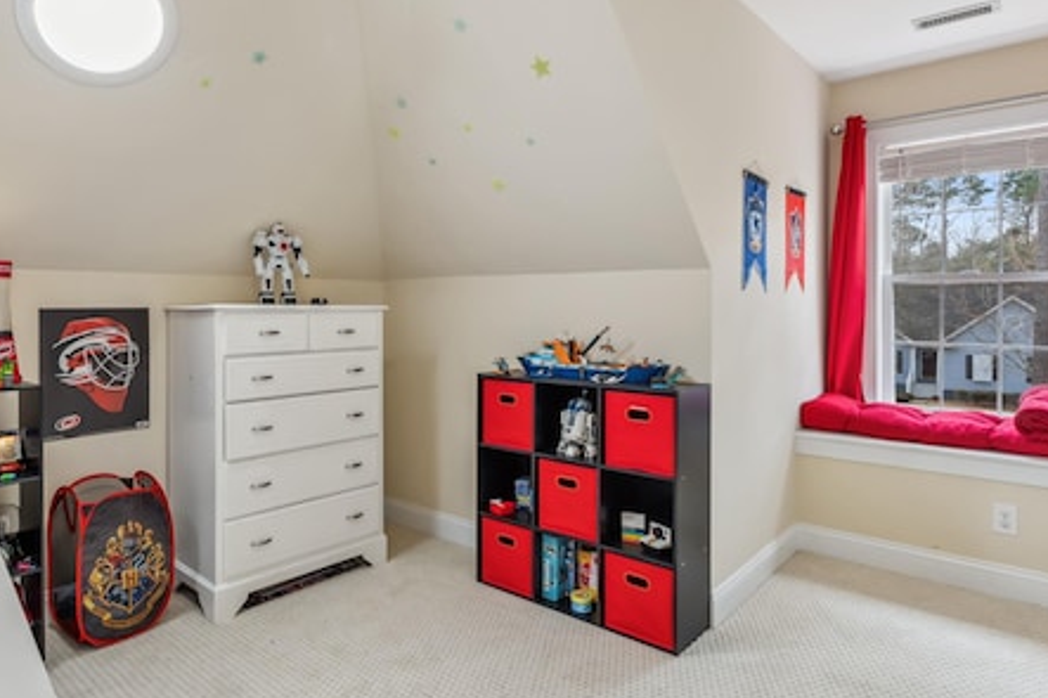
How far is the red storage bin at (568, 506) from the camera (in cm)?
271.5
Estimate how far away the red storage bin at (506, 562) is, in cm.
289.6
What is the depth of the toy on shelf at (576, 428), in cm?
274.2
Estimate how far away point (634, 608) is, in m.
2.494
